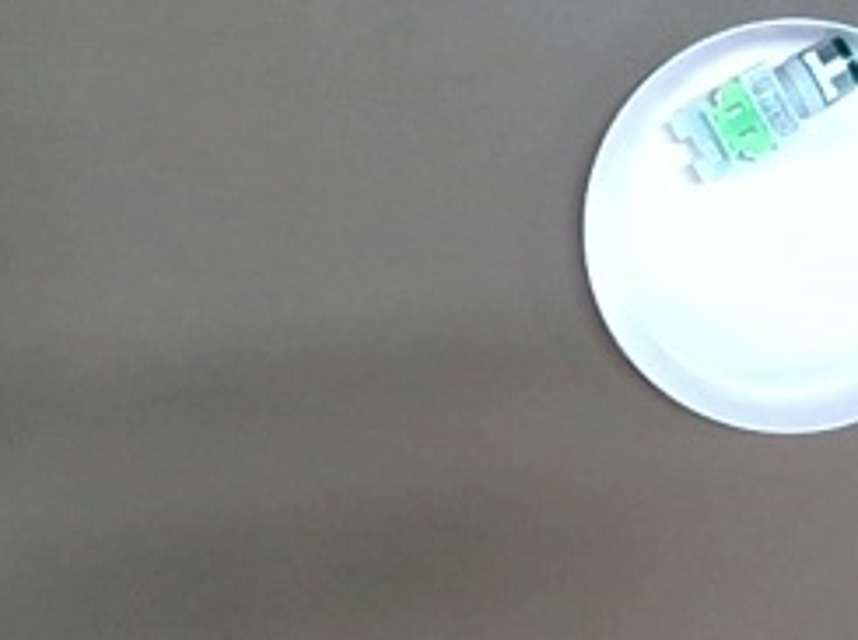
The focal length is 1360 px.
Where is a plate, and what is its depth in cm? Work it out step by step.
Pixel: (793, 295)
Opposite edges: (793, 19), (793, 431)
Span in pixels = 431 - 19 = 412 px
Real span ≈ 18.6 cm
Depth = focal length × real span / span in pixels = 1360 × 18.6 / 412 = 61.4 cm
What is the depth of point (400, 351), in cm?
63.2
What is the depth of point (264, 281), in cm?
62.8
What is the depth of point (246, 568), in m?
0.644
